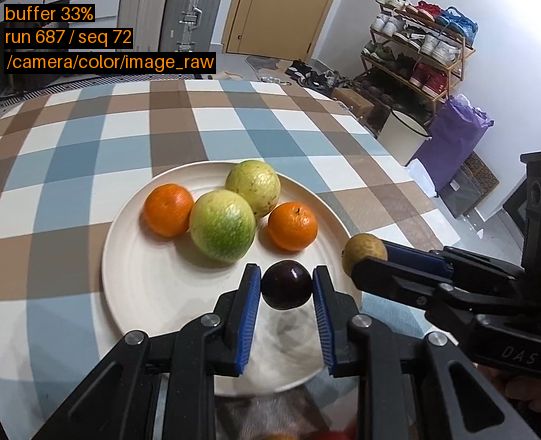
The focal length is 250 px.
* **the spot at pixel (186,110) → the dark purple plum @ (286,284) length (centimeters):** 34.4
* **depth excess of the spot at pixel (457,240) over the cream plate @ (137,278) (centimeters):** 15.7
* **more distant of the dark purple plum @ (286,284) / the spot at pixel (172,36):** spot at pixel (172,36)
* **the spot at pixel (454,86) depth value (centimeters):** 115.0
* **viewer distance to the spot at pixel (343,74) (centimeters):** 195.2
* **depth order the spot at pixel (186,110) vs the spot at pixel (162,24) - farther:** spot at pixel (162,24)
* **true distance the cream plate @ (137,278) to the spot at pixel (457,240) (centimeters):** 44.5
